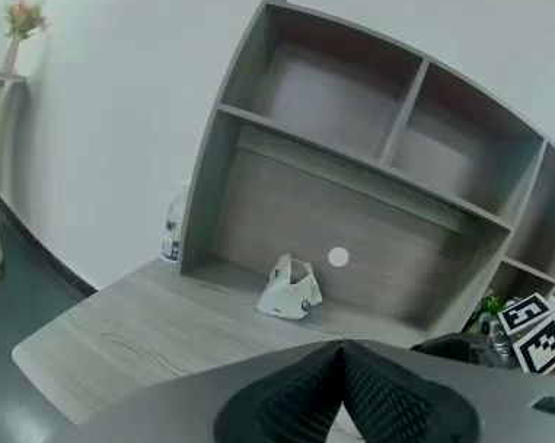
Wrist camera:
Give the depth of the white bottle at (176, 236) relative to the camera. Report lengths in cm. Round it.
About 47 centimetres.

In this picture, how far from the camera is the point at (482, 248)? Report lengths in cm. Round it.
Estimated at 36 centimetres.

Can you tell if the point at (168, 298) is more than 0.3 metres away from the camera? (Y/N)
Y

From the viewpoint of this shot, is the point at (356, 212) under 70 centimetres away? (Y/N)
Y

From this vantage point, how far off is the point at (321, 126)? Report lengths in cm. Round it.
47 centimetres, roughly.

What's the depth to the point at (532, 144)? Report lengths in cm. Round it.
About 25 centimetres from the camera.

